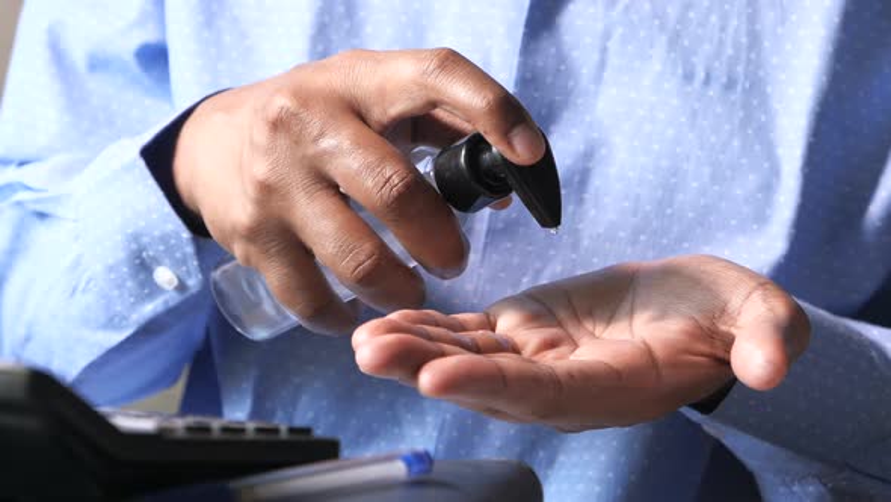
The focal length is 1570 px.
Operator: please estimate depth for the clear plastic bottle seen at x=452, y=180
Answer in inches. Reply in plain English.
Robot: About 22.8 in.
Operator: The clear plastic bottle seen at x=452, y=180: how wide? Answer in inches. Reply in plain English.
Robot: Just about 1.6 in.
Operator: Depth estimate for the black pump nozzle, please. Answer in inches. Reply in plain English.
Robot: 22.5 in, roughly.
